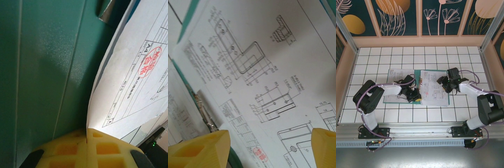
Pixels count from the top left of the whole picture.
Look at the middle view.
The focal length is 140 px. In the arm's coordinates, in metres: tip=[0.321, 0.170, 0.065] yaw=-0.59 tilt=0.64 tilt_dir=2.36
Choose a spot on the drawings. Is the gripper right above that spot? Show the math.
Drawings: at (260, 69)
Where the gripper would land: (300, 106)
Error right in the picture ≈ -0.047 m
Error up in the picture ≈ 0.030 m
Picture right, in the arm's axes = (cos(yaw), sin(yaw)) = (cos(-0.59), sin(-0.59)) = (0.831, -0.556)
Picture up, in the arm's axes = (-sin(yaw), cos(yaw)) = (0.556, 0.831)
Move = error right × picture right + error up × picture up = -0.047 × (0.831, -0.556) + 0.030 × (0.556, 0.831) = (-0.022, 0.051) m
Target = tip + move = (0.321, 0.170) + (-0.022, 0.051) = (0.299, 0.221) m
Distance to move = √((-0.022)² + 0.051²) = 0.056 m
Lined up (within 0.02 m)? 0.056 ≥ 0.02, so no
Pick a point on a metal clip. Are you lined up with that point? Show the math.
Metal clip: at (207, 117)
Where the gripper would land: (300, 106)
Error right in the picture ≈ -0.170 m
Error up in the picture ≈ -0.072 m
Picture right, in the arm's axes = (cos(yaw), sin(yaw)) = (cos(-0.59), sin(-0.59)) = (0.831, -0.556)
Picture up, in the arm's axes = (-sin(yaw), cos(yaw)) = (0.556, 0.831)
Move = error right × picture right + error up × picture up = -0.170 × (0.831, -0.556) + (-0.072) × (0.556, 0.831) = (-0.181, 0.035) m
Target = tip + move = (0.321, 0.170) + (-0.181, 0.035) = (0.140, 0.205) m
Distance to move = √((-0.181)² + 0.035²) = 0.184 m
Lined up (within 0.02 m)? 0.184 ≥ 0.02, so no
